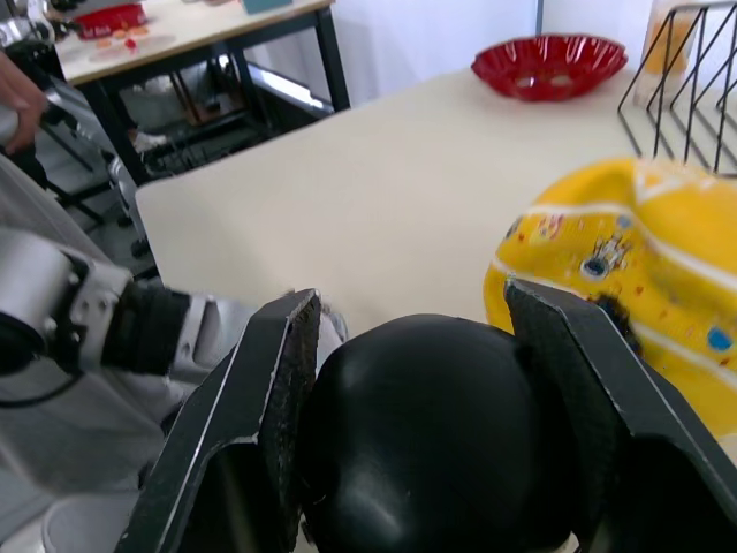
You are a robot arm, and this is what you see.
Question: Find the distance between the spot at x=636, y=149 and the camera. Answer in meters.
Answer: 0.544 meters from the camera.

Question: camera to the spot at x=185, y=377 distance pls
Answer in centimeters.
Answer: Somewhere near 30.4 centimeters.

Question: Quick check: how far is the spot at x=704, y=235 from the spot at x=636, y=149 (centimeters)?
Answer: 37.6 centimeters

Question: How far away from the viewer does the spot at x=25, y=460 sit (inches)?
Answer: Somewhere near 29.9 inches.

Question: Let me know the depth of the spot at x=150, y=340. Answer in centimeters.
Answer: It's roughly 28.5 centimeters from the lens.

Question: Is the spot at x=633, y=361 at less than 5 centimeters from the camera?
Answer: Nope

